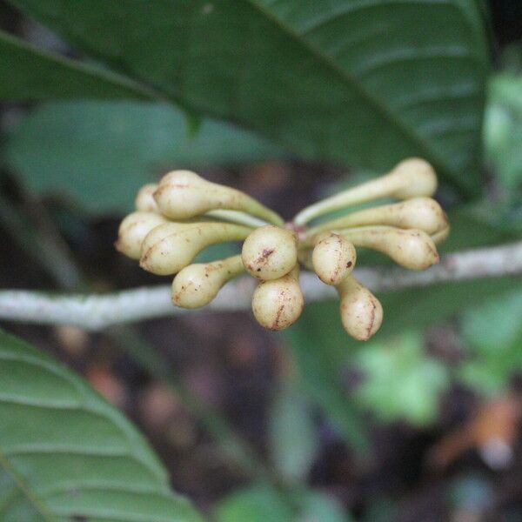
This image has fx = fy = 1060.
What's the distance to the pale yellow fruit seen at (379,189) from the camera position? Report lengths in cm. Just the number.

19.3

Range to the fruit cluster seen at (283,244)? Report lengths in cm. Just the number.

16.1

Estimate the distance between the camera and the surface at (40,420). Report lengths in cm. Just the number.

18.5

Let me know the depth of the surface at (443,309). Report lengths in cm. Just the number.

28.1

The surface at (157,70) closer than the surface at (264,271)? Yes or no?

no

